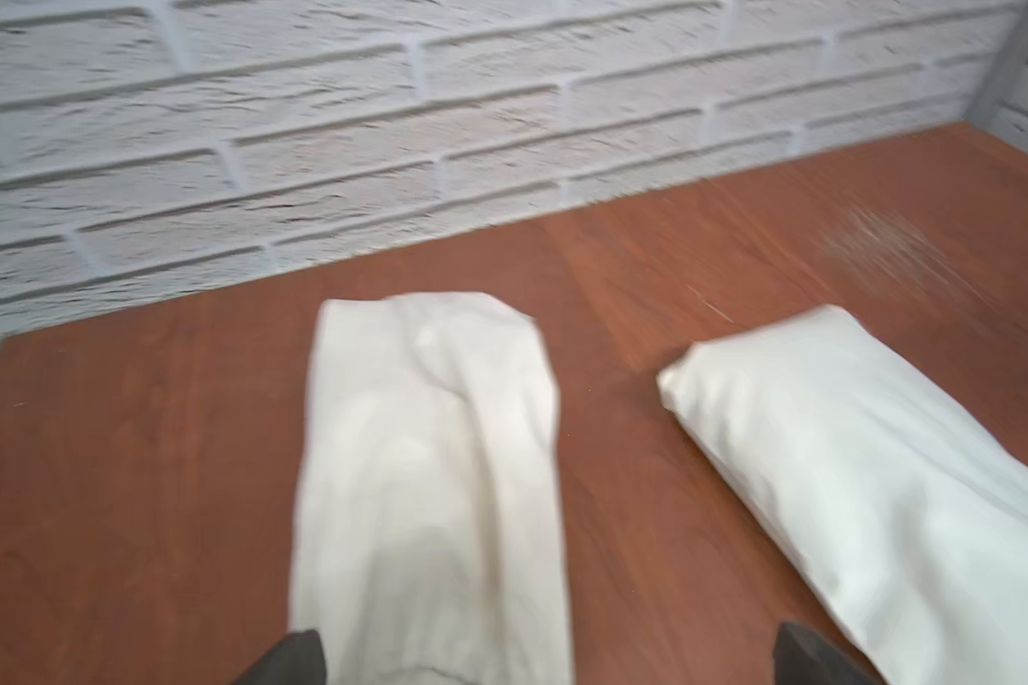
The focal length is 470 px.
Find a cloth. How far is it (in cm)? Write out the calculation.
Pixel: (427, 587)
Endpoints: (295, 517), (558, 501)
Size in pixels = √((558 - 295)² + (517 - 501)²) = 263 px
Physical size ≈ 14.0 cm
Depth = focal length · physical size / size in pixels = 470 · 14.0 / 263 = 25.0 cm
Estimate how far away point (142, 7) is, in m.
0.336
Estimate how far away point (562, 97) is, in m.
0.469
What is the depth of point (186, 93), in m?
0.376
